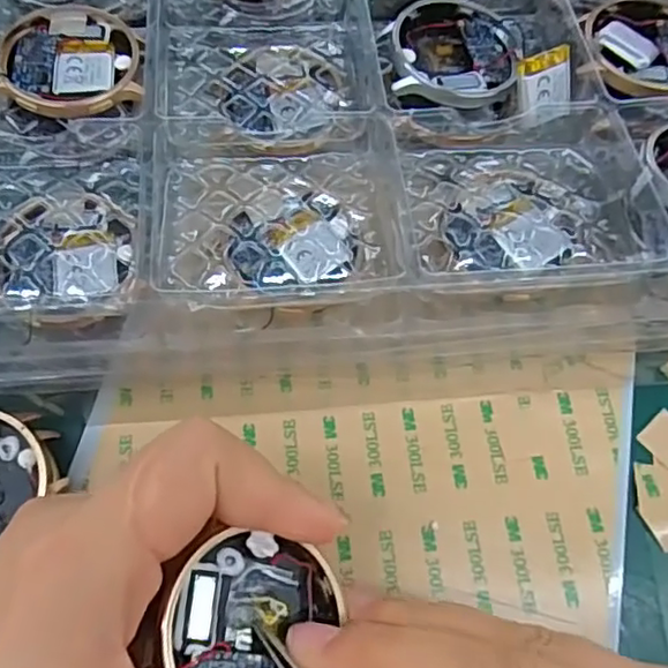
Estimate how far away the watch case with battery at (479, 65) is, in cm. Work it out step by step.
Endpoints: (390, 51), (572, 69)
Real size ≈ 6.1 cm
Size in pixels = sqrt((572 - 390)^2 + (69 - 51)^2) = 183 px
Focal length ≈ 680 px
Depth = focal length * real size / size in pixels = 680 * 6.1 / 183 = 22.7 cm
